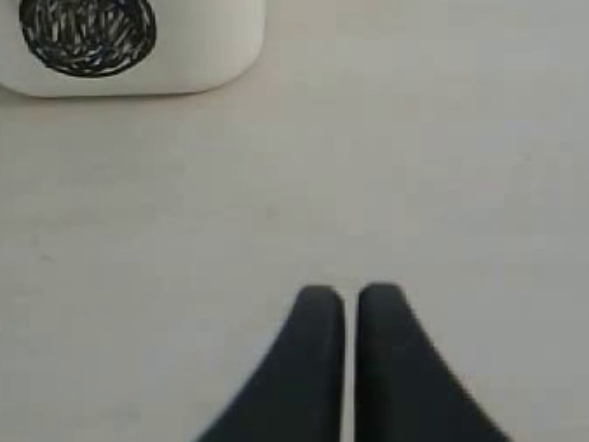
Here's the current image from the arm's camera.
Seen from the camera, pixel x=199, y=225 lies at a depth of 40cm.
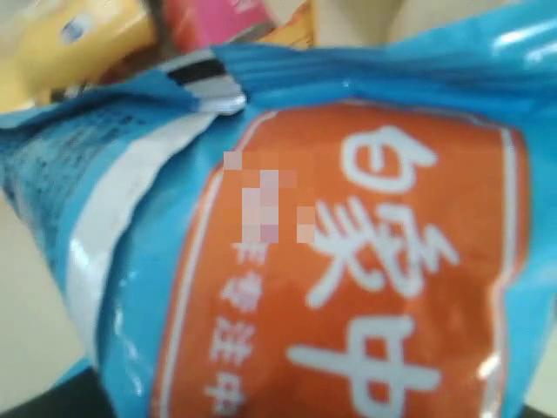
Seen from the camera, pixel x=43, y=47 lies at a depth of 26cm.
